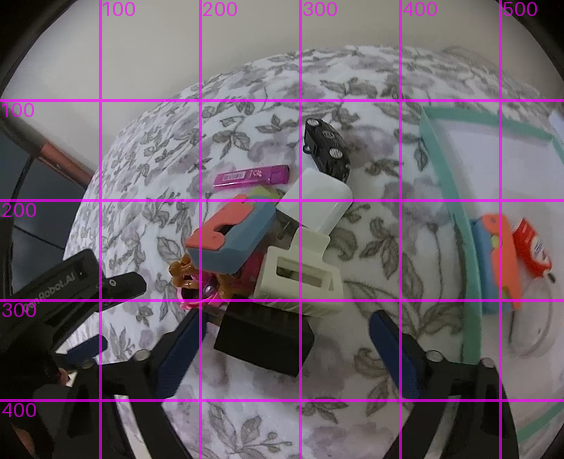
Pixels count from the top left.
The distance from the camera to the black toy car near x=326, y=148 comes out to 15.1 cm.
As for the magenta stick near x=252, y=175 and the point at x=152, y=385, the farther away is the magenta stick near x=252, y=175.
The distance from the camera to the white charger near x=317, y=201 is 14.4 cm.
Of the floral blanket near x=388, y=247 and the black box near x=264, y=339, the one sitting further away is the floral blanket.
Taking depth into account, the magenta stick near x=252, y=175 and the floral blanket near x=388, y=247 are 13.3 cm apart.
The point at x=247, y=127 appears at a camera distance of 23.2 cm.
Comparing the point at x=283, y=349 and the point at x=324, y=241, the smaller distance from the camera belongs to the point at x=283, y=349.
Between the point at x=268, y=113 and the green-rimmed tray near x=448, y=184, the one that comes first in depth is the green-rimmed tray near x=448, y=184.
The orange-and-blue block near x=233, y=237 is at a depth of 12.0 cm.
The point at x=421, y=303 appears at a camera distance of 12.3 cm.
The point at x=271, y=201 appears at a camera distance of 15.5 cm.
